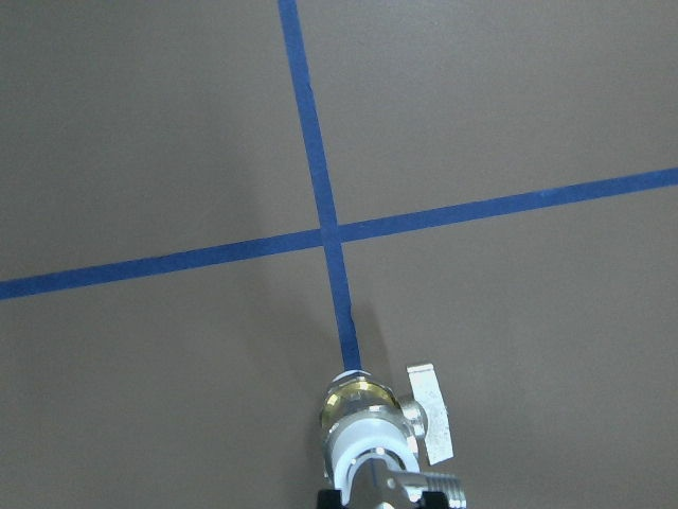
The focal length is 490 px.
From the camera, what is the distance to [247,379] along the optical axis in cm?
27.7

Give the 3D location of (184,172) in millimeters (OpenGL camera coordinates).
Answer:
(-86, 45, -271)

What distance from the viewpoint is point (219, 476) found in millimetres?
278

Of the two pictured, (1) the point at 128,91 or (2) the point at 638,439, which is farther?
(2) the point at 638,439

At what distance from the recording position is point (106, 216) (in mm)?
270

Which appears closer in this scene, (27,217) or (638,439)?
(27,217)

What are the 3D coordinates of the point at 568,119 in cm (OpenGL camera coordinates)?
(13.1, 7.6, -28.0)

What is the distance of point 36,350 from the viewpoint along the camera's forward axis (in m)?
0.27

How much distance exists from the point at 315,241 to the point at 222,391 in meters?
0.10

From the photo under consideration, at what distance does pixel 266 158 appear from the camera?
10.74 inches

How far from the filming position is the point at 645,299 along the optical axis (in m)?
0.29

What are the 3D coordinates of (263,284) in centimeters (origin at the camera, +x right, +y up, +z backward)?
(-4.3, -1.8, -27.5)

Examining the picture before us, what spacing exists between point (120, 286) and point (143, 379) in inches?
2.10

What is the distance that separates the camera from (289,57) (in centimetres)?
27.1

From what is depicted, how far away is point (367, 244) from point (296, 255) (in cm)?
4.1

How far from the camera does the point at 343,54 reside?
0.27m

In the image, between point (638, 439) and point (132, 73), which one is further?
point (638, 439)

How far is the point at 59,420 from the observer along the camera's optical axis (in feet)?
0.90

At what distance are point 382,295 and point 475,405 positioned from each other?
84mm

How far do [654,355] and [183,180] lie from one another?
291 millimetres

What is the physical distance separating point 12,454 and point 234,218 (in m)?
0.18
